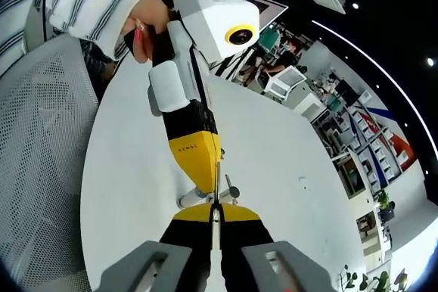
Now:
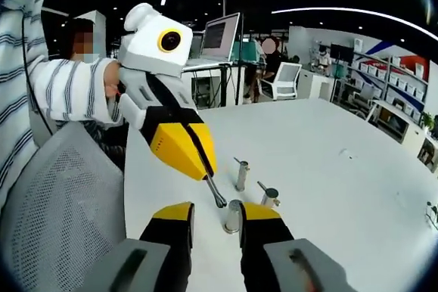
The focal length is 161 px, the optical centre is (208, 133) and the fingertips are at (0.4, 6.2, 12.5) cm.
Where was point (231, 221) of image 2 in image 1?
[187, 198]
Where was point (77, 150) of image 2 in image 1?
[63, 68]
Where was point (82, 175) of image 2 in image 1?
[58, 97]
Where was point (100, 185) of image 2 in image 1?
[73, 113]
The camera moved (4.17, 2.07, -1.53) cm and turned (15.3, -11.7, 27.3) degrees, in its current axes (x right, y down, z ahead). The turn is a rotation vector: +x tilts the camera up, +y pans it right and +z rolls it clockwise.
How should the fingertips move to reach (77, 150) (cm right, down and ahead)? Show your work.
Match in image 1: (63, 68)
Lens distortion: too large to triangulate
Depth by eye ≈ 21.7 cm
Right of the camera ≈ -23.5 cm
Down from the camera ≈ 3.1 cm
Offset = (right, down, depth) − fingertips = (-23.5, 3.1, 21.7) − (0.4, 6.2, 12.5) = (-23.9, -3.1, 9.2) cm
Would the fingertips close on that exact spot? no
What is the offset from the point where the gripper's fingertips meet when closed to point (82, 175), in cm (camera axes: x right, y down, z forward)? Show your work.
Match in image 1: (58, 97)
Lens distortion: too large to triangulate
Depth by eye ≈ 20.8 cm
Right of the camera ≈ -21.9 cm
Down from the camera ≈ 7.4 cm
Offset = (right, down, depth) − fingertips = (-21.9, 7.4, 20.8) − (0.4, 6.2, 12.5) = (-22.3, 1.2, 8.3) cm
Would the fingertips close on that exact spot? no
